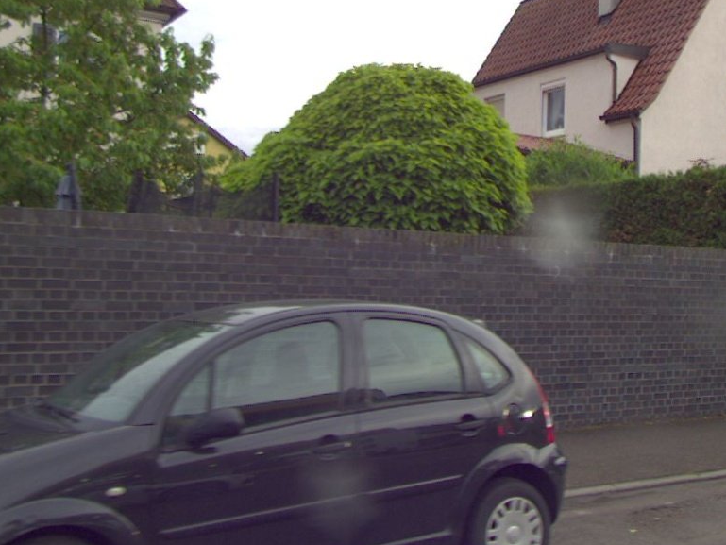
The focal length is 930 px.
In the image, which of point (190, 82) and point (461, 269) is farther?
point (190, 82)

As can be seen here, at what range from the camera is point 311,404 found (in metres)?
4.48

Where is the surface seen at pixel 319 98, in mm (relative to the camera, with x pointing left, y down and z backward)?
(505, -1972, -10977)

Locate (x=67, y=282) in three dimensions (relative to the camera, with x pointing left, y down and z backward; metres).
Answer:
(2.35, 0.08, -7.39)

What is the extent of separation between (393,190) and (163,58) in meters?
7.26

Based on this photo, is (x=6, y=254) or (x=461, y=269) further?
(x=461, y=269)

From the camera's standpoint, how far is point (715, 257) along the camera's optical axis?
36.8 feet

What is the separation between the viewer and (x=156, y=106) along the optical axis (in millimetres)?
15784

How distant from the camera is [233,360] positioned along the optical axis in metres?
5.77

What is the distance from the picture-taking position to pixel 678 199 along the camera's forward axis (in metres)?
12.1

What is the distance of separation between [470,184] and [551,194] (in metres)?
3.94

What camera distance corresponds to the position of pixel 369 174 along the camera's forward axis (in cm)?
993

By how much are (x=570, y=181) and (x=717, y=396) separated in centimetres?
387

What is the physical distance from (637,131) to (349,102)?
13.3 m

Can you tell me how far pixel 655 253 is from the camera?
1068cm

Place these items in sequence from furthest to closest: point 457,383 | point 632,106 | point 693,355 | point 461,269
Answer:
1. point 632,106
2. point 693,355
3. point 461,269
4. point 457,383

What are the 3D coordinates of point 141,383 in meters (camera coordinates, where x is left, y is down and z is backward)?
(0.98, 0.47, -4.10)

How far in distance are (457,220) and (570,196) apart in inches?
155

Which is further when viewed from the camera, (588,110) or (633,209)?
(588,110)

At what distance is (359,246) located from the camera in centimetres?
866

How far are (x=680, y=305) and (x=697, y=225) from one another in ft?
4.78

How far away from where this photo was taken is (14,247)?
7143 millimetres

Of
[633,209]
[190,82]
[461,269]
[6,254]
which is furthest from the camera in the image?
[190,82]
